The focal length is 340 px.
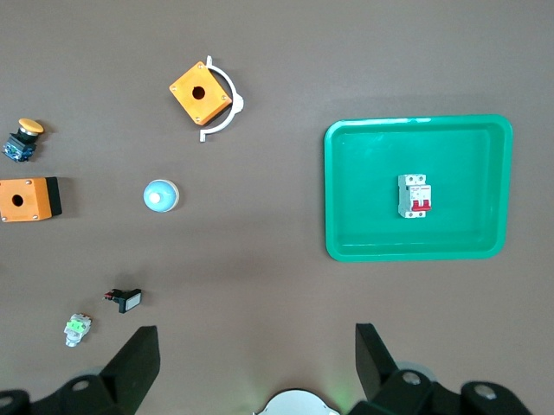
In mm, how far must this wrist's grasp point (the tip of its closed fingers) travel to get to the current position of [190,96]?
491

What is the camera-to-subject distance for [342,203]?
648 millimetres

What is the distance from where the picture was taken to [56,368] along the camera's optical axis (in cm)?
73.2

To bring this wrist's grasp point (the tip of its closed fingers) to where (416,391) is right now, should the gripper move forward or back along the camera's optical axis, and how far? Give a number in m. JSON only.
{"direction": "back", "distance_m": 0.066}

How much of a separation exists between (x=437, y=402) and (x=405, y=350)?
26.56 inches

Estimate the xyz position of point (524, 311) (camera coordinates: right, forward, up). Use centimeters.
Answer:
(49.3, 66.7, -20.7)

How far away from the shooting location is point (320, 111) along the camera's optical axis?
2.035 ft

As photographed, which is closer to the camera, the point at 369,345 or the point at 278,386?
the point at 369,345

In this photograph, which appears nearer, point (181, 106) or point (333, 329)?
point (181, 106)

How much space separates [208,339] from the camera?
706 millimetres

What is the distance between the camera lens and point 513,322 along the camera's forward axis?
0.672 m

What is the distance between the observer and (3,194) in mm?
602

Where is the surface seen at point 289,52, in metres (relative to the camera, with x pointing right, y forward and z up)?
(0.019, 0.605, 0.284)

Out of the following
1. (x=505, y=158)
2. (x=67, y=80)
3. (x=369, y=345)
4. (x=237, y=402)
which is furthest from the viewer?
(x=237, y=402)

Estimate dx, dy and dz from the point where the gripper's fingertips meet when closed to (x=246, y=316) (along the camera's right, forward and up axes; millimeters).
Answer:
(-57, 529, -162)

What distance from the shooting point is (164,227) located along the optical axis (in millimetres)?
669

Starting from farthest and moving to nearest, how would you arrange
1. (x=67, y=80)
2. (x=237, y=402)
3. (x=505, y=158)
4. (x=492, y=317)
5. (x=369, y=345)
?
(x=237, y=402) > (x=492, y=317) > (x=67, y=80) > (x=505, y=158) > (x=369, y=345)

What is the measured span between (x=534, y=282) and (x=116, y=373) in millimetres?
785

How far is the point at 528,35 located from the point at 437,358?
0.636m

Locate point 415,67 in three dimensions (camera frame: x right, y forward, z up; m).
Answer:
(0.247, 0.600, 0.256)

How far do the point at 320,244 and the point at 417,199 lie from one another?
0.199 metres

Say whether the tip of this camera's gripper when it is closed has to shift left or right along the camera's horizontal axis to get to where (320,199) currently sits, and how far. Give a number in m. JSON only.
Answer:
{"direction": "right", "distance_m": 0.091}

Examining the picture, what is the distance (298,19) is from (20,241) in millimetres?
705

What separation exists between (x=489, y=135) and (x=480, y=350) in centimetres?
43.6

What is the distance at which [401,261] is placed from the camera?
2.168ft

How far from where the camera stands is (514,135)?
0.612 metres
